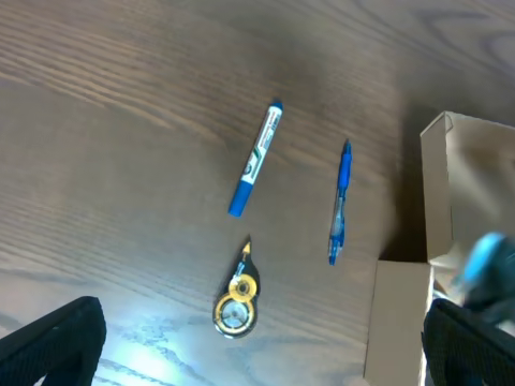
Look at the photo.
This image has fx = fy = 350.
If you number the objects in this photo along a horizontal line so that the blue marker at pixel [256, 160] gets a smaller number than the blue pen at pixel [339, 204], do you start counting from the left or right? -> left
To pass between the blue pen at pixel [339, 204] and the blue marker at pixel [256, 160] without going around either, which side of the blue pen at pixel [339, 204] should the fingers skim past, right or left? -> left
